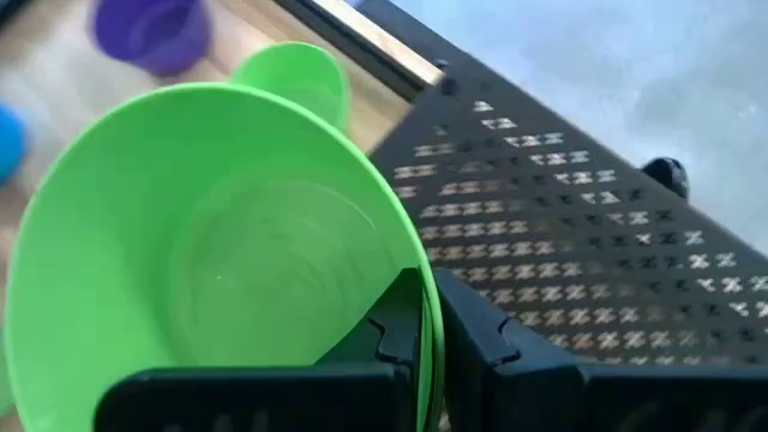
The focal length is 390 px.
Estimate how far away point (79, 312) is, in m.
0.121
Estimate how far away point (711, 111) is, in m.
1.145
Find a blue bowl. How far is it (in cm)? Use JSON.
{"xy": [12, 130], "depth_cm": 41.8}
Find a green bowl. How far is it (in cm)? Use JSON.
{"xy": [217, 235], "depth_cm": 13.8}
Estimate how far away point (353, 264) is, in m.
0.129
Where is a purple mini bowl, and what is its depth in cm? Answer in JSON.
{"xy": [153, 31], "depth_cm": 42.6}
